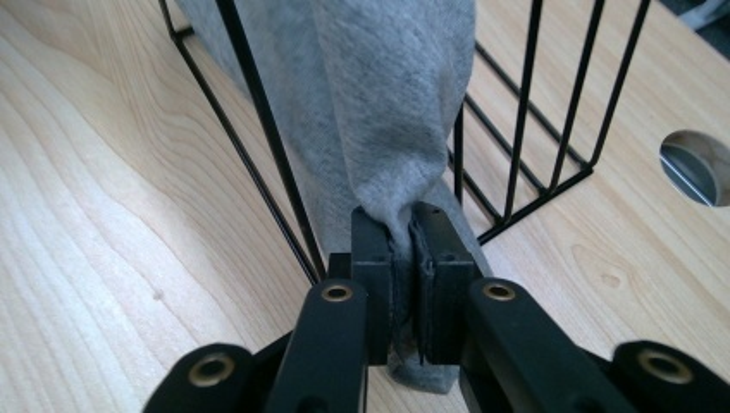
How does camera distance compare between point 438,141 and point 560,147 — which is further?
point 560,147

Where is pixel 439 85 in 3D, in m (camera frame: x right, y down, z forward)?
(0.017, -0.027, 0.084)

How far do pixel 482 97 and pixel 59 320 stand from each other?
23.9cm

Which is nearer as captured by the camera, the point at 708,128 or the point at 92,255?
the point at 92,255

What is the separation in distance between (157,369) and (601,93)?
0.922ft

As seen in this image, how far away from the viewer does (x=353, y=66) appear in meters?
0.08

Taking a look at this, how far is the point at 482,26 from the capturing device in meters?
0.24

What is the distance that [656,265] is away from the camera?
0.628 feet

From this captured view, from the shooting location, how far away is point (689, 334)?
18.0cm

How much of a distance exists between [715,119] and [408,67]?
0.849 feet

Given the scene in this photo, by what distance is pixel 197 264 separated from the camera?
0.17m

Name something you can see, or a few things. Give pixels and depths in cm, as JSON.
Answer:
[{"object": "cloth", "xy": [379, 110], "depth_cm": 8.3}]

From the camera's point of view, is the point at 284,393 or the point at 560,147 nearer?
the point at 284,393

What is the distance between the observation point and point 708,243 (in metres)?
0.20

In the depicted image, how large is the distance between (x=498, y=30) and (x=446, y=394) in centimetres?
21.8

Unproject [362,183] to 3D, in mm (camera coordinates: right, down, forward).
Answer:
(0, -6, 94)

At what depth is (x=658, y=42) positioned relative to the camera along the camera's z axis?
0.822 feet

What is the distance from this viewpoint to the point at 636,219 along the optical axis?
0.20 m
